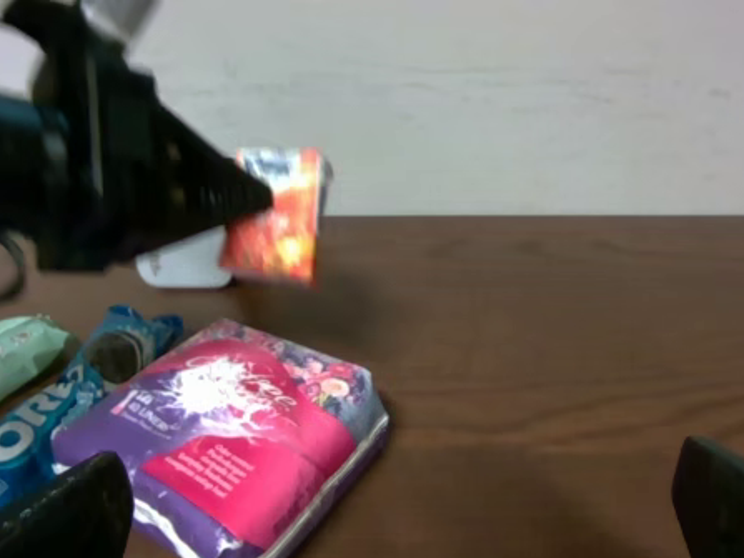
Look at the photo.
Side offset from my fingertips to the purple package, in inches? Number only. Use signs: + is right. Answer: -2.8
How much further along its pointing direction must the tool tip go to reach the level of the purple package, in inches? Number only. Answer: 5.3
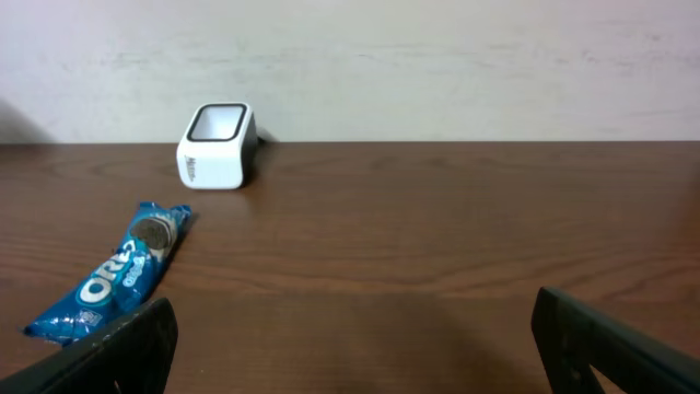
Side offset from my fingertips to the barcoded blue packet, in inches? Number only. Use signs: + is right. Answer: -7.7
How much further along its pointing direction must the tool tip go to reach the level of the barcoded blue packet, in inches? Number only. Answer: 6.2
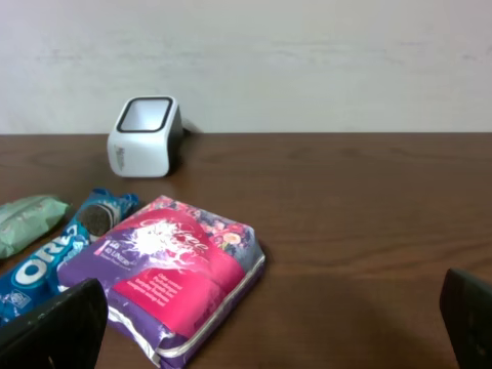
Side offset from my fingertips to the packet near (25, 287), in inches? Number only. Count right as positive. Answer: -8.0
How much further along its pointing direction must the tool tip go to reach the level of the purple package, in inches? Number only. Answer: 5.3
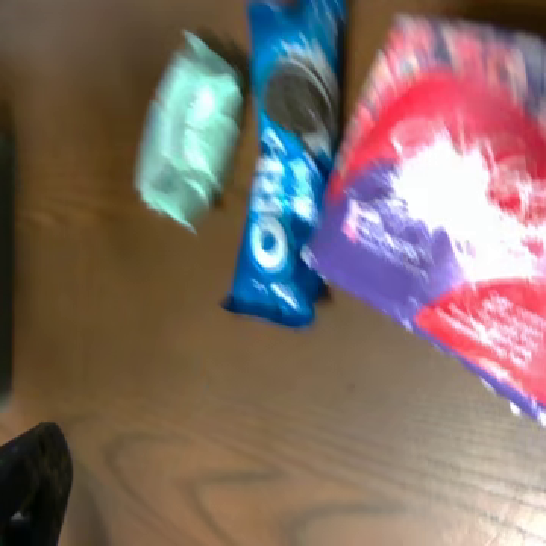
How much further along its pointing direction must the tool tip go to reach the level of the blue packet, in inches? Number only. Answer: 8.7
